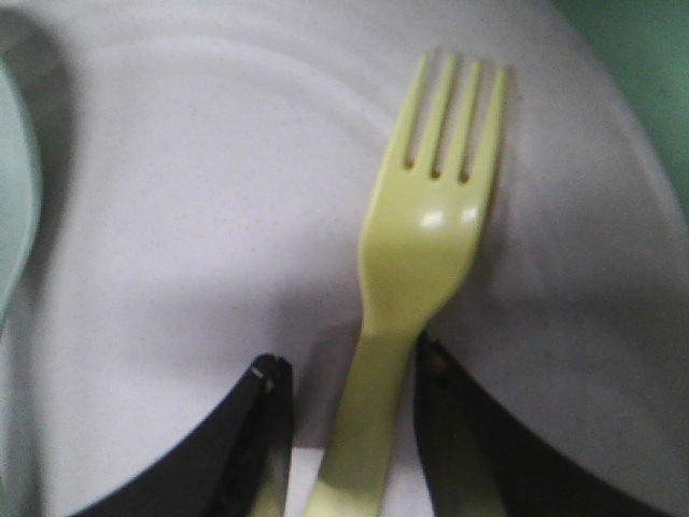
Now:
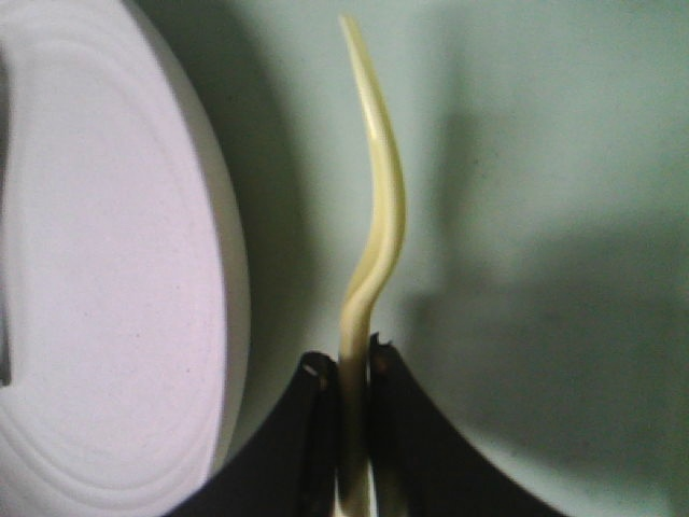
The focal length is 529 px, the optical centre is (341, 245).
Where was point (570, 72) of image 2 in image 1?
out of view
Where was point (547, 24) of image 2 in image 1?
out of view
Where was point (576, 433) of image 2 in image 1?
out of view
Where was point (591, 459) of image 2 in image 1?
out of view
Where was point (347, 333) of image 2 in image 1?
moved
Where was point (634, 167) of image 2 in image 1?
out of view
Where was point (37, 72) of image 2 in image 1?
[177, 89]
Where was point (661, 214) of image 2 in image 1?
out of view
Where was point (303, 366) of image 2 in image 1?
on the gripper
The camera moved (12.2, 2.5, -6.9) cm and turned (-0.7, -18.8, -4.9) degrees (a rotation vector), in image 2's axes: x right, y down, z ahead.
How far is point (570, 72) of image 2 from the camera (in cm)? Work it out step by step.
In image 1: out of view, so can't triangulate
Depth: about 11.1 cm
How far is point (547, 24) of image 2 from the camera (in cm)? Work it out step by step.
In image 1: out of view, so can't triangulate
Depth: about 11.2 cm
